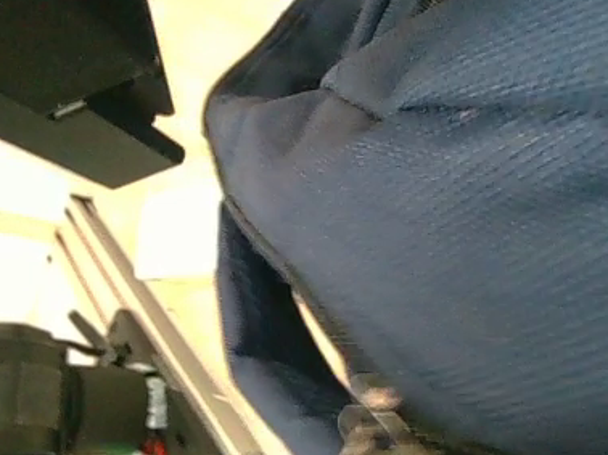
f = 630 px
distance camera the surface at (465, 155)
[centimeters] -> 7.2 cm
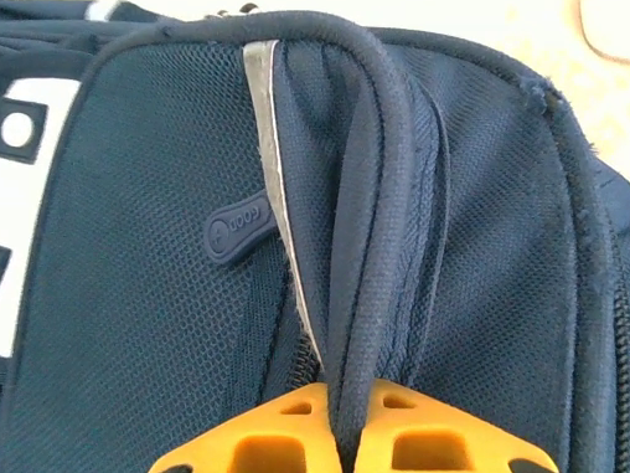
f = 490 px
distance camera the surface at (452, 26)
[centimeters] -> 42.3 cm
